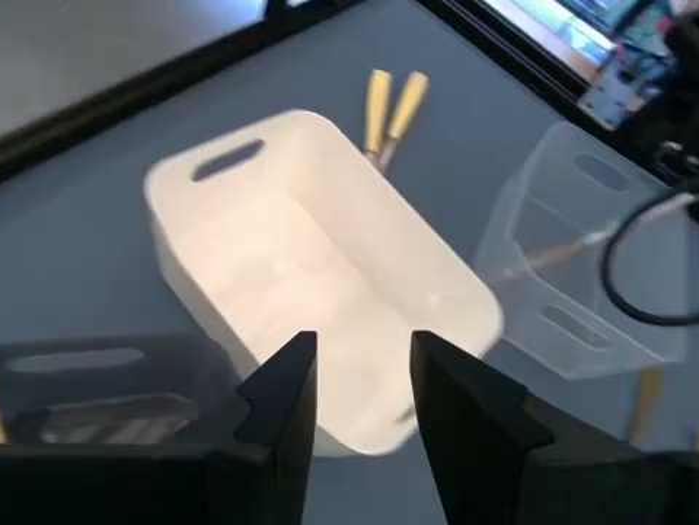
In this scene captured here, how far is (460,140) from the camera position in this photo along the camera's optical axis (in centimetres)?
49.9

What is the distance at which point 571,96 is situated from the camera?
598mm

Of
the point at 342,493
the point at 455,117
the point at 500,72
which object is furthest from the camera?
the point at 500,72

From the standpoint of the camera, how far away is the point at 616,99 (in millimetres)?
621

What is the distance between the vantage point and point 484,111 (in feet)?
1.772

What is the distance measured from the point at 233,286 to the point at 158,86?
0.585ft

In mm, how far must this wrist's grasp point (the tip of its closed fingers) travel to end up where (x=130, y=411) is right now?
210

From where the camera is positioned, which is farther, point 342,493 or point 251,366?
point 342,493

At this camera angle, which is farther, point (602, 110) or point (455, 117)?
point (602, 110)

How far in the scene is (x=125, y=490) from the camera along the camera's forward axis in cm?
3.5

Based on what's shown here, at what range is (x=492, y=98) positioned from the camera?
56.0 cm

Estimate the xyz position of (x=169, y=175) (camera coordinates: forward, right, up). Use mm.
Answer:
(261, -102, 49)

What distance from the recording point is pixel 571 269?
46.5 cm

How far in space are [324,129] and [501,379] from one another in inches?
10.59

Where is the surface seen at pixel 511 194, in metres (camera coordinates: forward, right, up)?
(0.434, 0.145, 0.061)

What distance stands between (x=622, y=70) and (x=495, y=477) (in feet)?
2.483

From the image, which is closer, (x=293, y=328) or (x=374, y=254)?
(x=293, y=328)

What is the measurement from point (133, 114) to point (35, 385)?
225mm

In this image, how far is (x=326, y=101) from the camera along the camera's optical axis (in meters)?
0.452

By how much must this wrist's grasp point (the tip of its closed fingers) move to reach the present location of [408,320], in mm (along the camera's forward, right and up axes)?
(244, 40, -23)

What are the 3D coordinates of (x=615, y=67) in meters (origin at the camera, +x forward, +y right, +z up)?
(0.668, 0.363, 0.266)

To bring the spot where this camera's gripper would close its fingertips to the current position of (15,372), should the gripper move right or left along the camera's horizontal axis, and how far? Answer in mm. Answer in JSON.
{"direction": "left", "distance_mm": 155}

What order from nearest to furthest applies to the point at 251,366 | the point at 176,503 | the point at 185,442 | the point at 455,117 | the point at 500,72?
the point at 176,503 → the point at 185,442 → the point at 251,366 → the point at 455,117 → the point at 500,72

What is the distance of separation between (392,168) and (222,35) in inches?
7.75

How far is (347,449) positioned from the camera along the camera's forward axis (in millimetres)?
227

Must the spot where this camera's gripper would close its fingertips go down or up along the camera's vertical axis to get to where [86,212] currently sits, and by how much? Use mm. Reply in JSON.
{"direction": "up", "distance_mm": 54}

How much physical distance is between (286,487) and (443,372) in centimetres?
3.5
